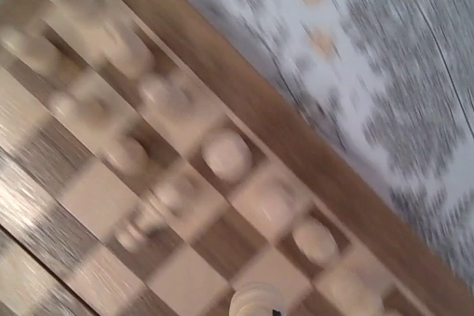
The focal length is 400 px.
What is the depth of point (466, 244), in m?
0.23
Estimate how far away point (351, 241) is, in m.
0.20
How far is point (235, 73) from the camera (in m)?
0.19
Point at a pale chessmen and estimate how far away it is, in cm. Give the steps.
Pixel: (226, 149)
Edge pixels: (211, 135), (244, 174)
Size in the image = sqrt((244 - 211)**2 + (174 - 135)**2) = 51 px
Actual size ~ 2.5 cm
Depth = focal length * actual size / size in the image = 400 * 2.5 / 51 = 19.6 cm
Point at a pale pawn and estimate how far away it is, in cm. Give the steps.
Pixel: (314, 238)
Edge pixels: (301, 222), (330, 261)
Size in the image = sqrt((330 - 301)**2 + (261 - 222)**2) = 49 px
Actual size ~ 2.5 cm
Depth = focal length * actual size / size in the image = 400 * 2.5 / 49 = 20.4 cm
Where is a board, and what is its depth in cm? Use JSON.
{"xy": [86, 298], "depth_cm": 20.2}
